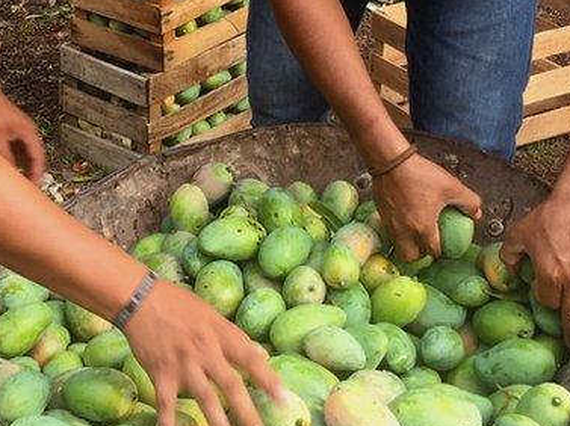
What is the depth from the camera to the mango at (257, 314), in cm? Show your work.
Edges: (277, 291), (247, 334)
Actual size across the view ≈ 10.1 cm
Size in the image = sqrt((277 - 247)^2 + (334 - 291)^2) = 52 px
Focal length ≈ 1150 px
Distance = focal length * actual size / size in the image = 1150 * 10.1 / 52 = 223.4 cm
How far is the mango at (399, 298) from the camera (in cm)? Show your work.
Edges: (371, 301), (427, 301)
Actual size across the view ≈ 11.0 cm
Size in the image = 427 - 371 = 56 px
Distance = focal length * actual size / size in the image = 1150 * 11.0 / 56 = 225.9 cm
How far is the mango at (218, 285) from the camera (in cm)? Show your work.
Edges: (201, 267), (241, 301)
Actual size across the view ≈ 10.2 cm
Size in the image = sqrt((241 - 201)^2 + (301 - 267)^2) = 52 px
Distance = focal length * actual size / size in the image = 1150 * 10.2 / 52 = 225.6 cm
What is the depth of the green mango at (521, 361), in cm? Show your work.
Edges: (474, 368), (557, 359)
Actual size across the view ≈ 15.1 cm
Size in the image = sqrt((557 - 474)^2 + (368 - 359)^2) = 83 px
Distance = focal length * actual size / size in the image = 1150 * 15.1 / 83 = 209.2 cm
